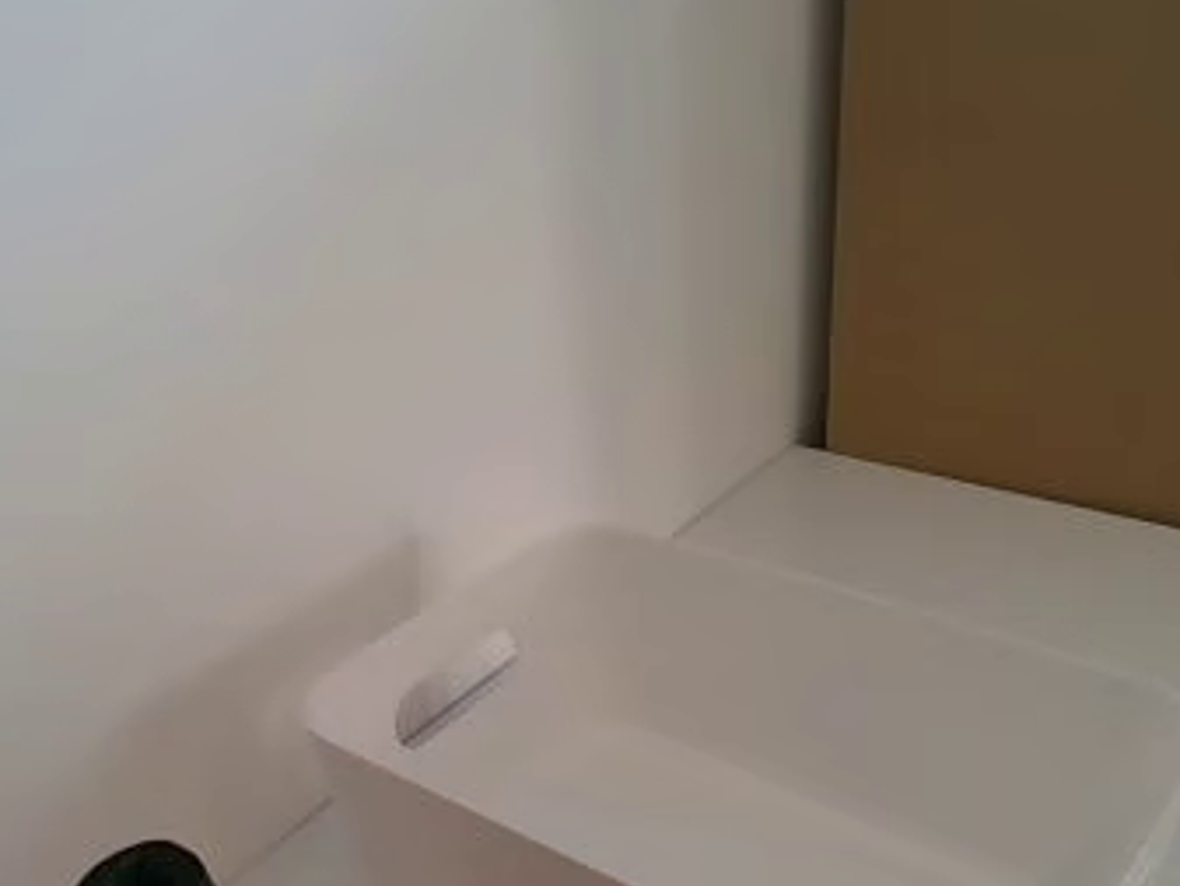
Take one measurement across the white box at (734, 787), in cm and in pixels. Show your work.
Physical size ≈ 31.4 cm
Edge pixels: (309, 721), (1160, 854)
Size in pixels = √((1160 - 309)² + (854 - 721)²) = 861 px
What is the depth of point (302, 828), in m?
0.661
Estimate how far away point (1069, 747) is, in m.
0.543
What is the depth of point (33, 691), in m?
0.519
